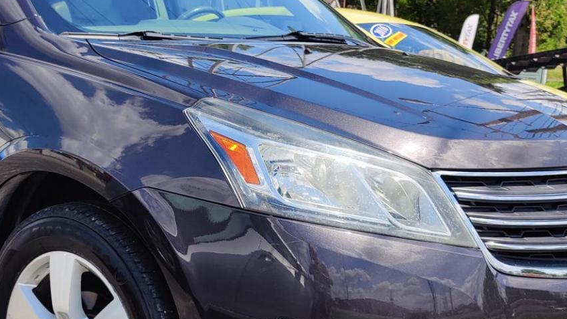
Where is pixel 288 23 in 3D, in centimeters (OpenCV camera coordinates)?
(2, -52, 342)

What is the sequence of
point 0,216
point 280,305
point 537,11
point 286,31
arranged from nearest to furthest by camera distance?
point 280,305 < point 0,216 < point 286,31 < point 537,11

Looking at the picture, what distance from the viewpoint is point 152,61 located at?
2.41m

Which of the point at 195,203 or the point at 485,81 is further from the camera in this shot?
the point at 485,81

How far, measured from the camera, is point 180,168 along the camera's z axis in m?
2.08

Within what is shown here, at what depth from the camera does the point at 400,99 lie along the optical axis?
2.41 meters

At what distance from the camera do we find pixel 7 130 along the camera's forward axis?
2.49 m

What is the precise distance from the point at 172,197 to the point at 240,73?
490 mm

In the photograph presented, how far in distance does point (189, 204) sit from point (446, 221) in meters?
0.58

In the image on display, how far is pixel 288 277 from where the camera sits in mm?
1933

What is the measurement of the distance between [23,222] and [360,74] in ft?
3.47

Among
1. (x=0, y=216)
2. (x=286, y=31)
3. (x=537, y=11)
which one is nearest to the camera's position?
(x=0, y=216)

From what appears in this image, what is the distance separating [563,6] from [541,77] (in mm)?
57445

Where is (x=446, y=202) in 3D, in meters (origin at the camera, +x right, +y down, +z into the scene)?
(0.37, 0.10, 2.08)

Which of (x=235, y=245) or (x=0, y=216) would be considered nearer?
(x=235, y=245)

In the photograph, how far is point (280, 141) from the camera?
2.10 meters

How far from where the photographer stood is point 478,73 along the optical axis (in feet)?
10.2

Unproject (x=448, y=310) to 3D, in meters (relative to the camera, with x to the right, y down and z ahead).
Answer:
(0.36, 0.33, 2.00)

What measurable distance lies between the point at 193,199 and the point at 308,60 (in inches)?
34.0

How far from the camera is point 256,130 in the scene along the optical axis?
2118 millimetres

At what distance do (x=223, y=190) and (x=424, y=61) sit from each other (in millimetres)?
1354

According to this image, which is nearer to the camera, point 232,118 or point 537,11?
point 232,118

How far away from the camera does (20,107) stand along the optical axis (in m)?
2.47
